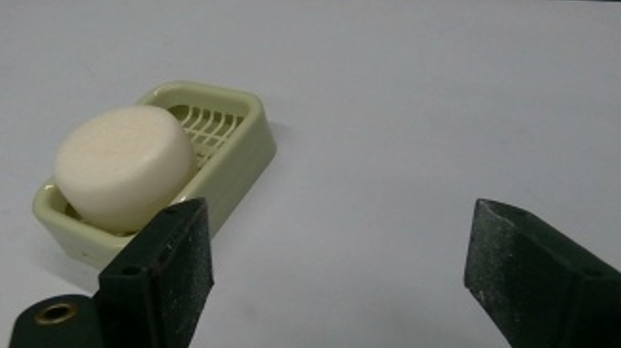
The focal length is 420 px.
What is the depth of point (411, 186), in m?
0.23
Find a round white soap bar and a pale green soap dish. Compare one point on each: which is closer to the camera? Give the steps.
Round white soap bar: pixel (127, 157), depth ~ 19.1 cm
Pale green soap dish: pixel (220, 113), depth ~ 25.8 cm
Compare the depths: 19.1 < 25.8
Closer to the camera: round white soap bar
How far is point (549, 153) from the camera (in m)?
0.23
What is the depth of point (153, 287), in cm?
7.1
